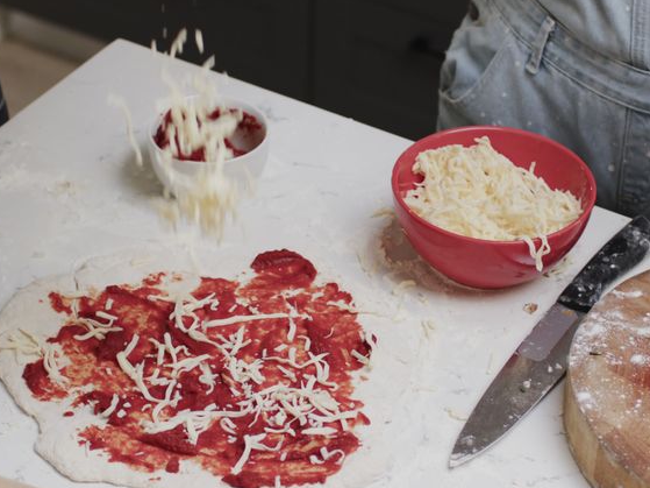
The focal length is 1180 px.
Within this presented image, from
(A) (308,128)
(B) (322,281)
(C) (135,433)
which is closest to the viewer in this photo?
(C) (135,433)

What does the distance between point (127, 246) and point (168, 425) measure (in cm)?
32

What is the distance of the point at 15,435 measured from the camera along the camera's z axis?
118 cm

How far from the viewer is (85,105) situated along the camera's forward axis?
1.66 m

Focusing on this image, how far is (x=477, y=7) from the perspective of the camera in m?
1.71

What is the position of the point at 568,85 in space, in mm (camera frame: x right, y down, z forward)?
(322, -209, 1579)

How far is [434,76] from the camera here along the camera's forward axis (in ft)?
8.98

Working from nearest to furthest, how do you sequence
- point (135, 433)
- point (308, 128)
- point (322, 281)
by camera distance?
point (135, 433) → point (322, 281) → point (308, 128)

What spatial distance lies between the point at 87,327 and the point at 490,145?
53cm

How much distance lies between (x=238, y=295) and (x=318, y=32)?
160 centimetres

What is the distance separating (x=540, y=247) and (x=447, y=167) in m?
0.17

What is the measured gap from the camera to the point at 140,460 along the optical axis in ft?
3.76

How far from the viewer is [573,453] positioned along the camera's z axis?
3.88ft

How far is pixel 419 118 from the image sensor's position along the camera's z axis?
2.82 metres

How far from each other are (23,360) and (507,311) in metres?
0.54

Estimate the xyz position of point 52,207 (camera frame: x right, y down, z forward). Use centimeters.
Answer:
(-34, -5, 149)

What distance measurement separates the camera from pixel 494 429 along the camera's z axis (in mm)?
1190

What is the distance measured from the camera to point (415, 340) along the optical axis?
131 cm

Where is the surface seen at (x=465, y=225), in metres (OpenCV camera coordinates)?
(0.16, -0.02, 1.32)

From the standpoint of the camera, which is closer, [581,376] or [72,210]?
[581,376]

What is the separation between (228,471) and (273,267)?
33 cm

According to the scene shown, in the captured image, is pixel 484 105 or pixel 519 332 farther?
pixel 484 105

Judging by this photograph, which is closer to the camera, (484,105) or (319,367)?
(319,367)
